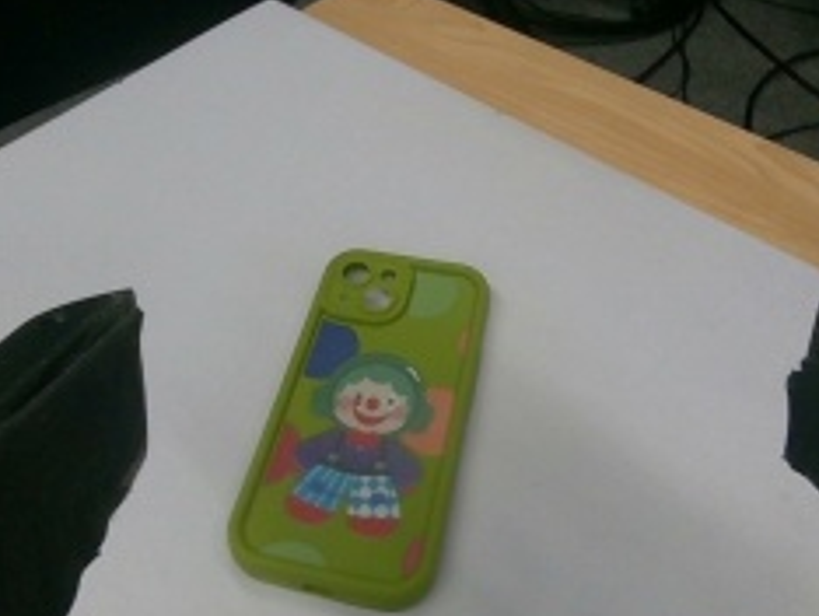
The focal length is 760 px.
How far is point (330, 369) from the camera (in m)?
0.313
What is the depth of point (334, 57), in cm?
47.4
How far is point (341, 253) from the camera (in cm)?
36.9
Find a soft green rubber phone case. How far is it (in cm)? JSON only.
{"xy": [348, 488], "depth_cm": 27.9}
